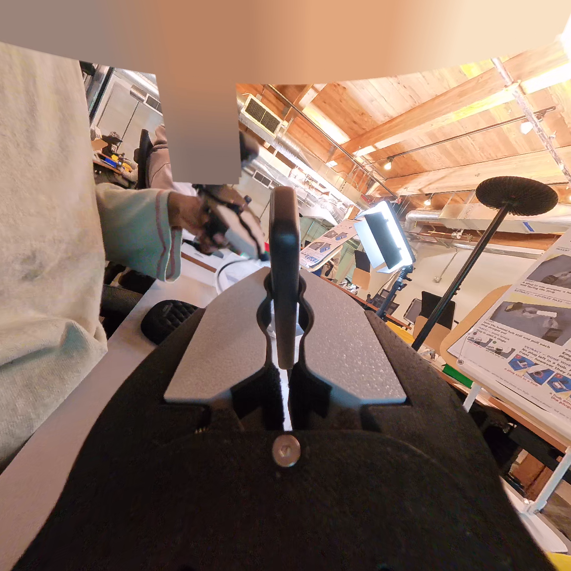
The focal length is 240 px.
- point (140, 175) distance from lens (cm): 87.1
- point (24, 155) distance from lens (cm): 16.2
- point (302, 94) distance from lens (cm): 367.4
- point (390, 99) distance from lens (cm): 329.2
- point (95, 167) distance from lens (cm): 394.1
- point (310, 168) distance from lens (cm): 480.5
